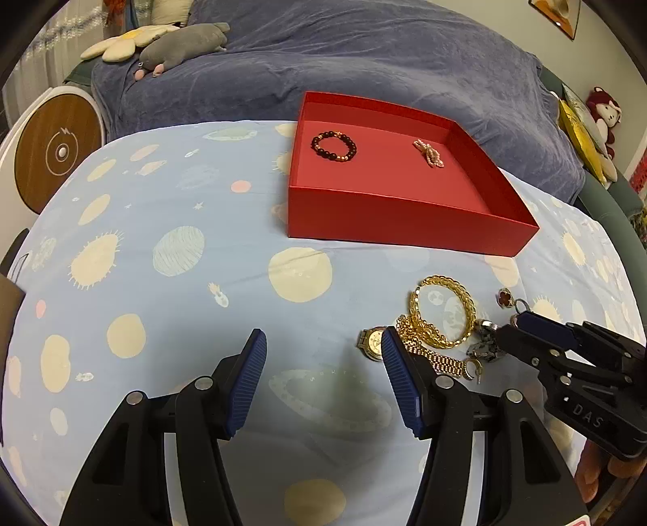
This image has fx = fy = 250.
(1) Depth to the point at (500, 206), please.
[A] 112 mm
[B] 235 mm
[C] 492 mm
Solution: [B]
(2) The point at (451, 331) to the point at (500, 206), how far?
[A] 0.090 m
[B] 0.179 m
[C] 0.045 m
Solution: [B]
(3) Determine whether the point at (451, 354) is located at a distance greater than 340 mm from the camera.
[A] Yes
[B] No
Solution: [B]
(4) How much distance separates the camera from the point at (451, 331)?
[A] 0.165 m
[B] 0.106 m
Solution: [A]
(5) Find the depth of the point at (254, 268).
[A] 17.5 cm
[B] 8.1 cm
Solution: [A]
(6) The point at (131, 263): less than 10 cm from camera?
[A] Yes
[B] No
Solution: [B]
